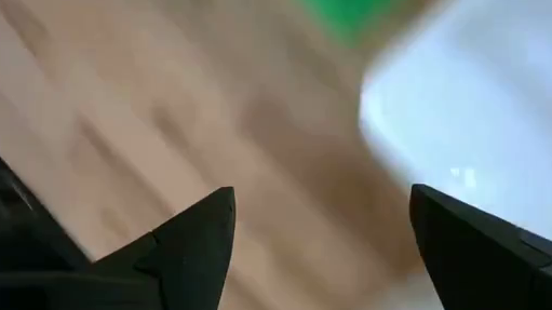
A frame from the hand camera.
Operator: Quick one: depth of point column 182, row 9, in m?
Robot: Roughly 0.286 metres
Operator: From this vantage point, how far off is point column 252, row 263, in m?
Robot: Roughly 0.286 metres
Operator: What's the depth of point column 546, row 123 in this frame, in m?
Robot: Roughly 0.216 metres
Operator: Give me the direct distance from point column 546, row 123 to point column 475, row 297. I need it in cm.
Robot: Roughly 20.1 centimetres
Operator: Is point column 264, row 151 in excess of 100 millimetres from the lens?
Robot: Yes
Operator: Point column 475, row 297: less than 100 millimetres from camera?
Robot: Yes
